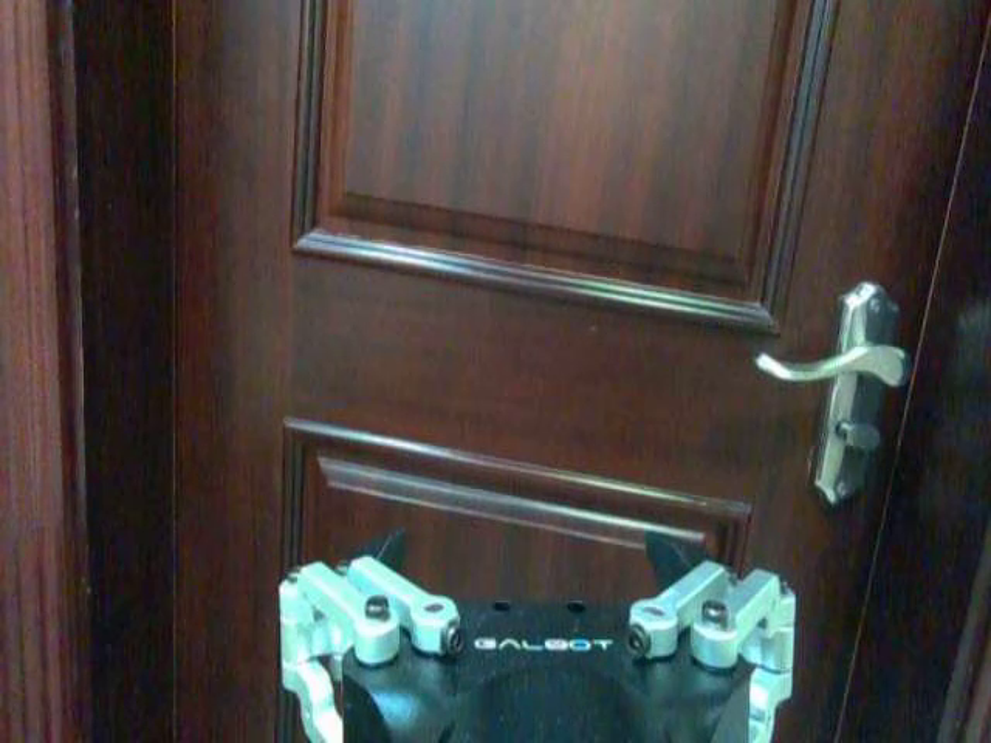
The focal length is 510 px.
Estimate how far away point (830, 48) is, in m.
0.420
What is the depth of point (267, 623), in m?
0.539
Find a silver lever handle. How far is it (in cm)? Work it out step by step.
Position in the image: (883, 362)
Endpoints: (756, 359), (909, 366)
Apparent span = sqrt((909 - 756)^2 + (366 - 359)^2) = 153 px
Real span ≈ 11.7 cm
Depth = focal length * real span / apparent span = 510 * 11.7 / 153 = 39.0 cm
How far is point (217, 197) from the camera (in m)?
0.477
